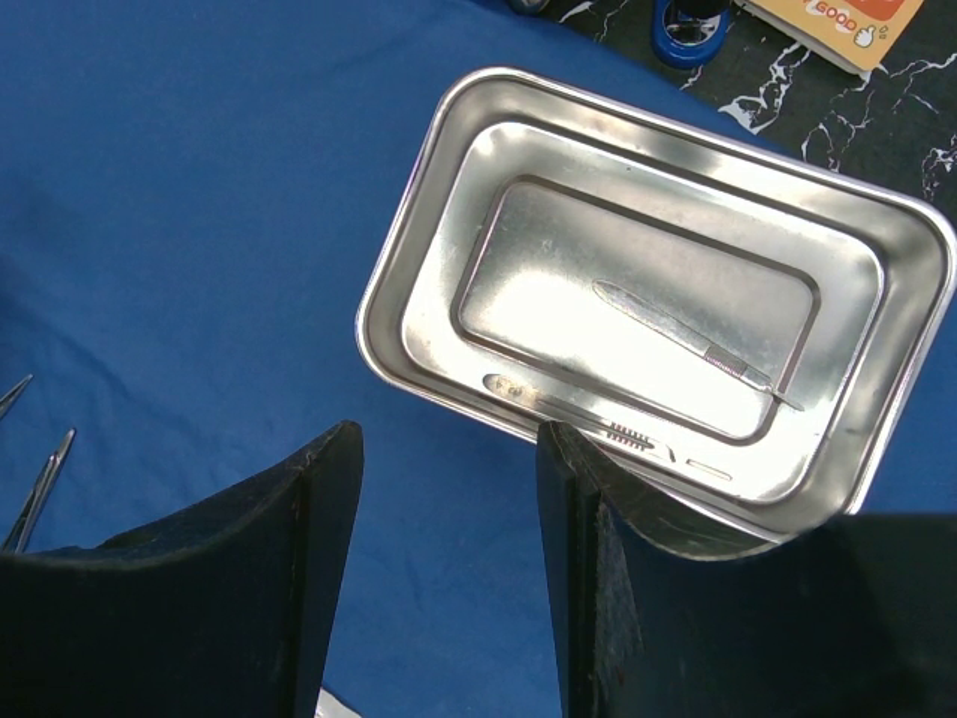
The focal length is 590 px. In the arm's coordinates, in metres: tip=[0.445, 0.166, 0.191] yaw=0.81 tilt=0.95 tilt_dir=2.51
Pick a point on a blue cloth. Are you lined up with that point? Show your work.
Blue cloth: at (207, 156)
Where the gripper would land if lowered straight down: (505, 415)
Gap right in the picture ≈ -0.178 m
Gap up in the picture ≈ 0.149 m
Picture right, in the arm's axes = (cos(yaw), sin(yaw)) = (cos(0.81), sin(0.81)) = (0.689, 0.724)
Picture up, in the arm's axes = (-sin(yaw), cos(yaw)) = (-0.724, 0.689)
Move = gap right · picture right + gap up · picture up = -0.178 · (0.689, 0.724) + 0.149 · (-0.724, 0.689) = (-0.231, -0.026) m
Goal = tip + move = (0.445, 0.166) + (-0.231, -0.026) = (0.214, 0.140) m
Distance to move = √((-0.231)² + (-0.026)²) = 0.232 m
Lined up (within 0.02 m)? 0.232 ≥ 0.02, so no
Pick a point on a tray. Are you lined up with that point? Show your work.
Tray: at (600, 265)
Where the gripper would land if lowered straight down: (505, 415)
Gap right in the picture ≈ 0.046 m
Gap up in the picture ≈ 0.077 m
Picture right, in the arm's axes = (cos(yaw), sin(yaw)) = (cos(0.81), sin(0.81)) = (0.689, 0.724)
Picture up, in the arm's axes = (-sin(yaw), cos(yaw)) = (-0.724, 0.689)
Move = gap right · picture right + gap up · picture up = 0.046 · (0.689, 0.724) + 0.077 · (-0.724, 0.689) = (-0.024, 0.086) m
Goal = tip + move = (0.445, 0.166) + (-0.024, 0.086) = (0.421, 0.252) m
Distance to move = √((-0.024)² + 0.086²) = 0.089 m
Lined up (within 0.02 m)? 0.089 ≥ 0.02, so no
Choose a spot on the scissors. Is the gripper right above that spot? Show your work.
Scissors: at (18, 537)
Where the gripper would land if lowered straight down: (505, 415)
Gap right in the picture ≈ -0.305 m
Gap up in the picture ≈ -0.077 m
Picture right, in the arm's axes = (cos(yaw), sin(yaw)) = (cos(0.81), sin(0.81)) = (0.689, 0.724)
Picture up, in the arm's axes = (-sin(yaw), cos(yaw)) = (-0.724, 0.689)
Move = gap right · picture right + gap up · picture up = -0.305 · (0.689, 0.724) + (-0.077) · (-0.724, 0.689) = (-0.154, -0.274) m
Goal = tip + move = (0.445, 0.166) + (-0.154, -0.274) = (0.291, -0.108) m
Distance to move = √((-0.154)² + (-0.274)²) = 0.314 m
Lined up (within 0.02 m)? 0.314 ≥ 0.02, so no
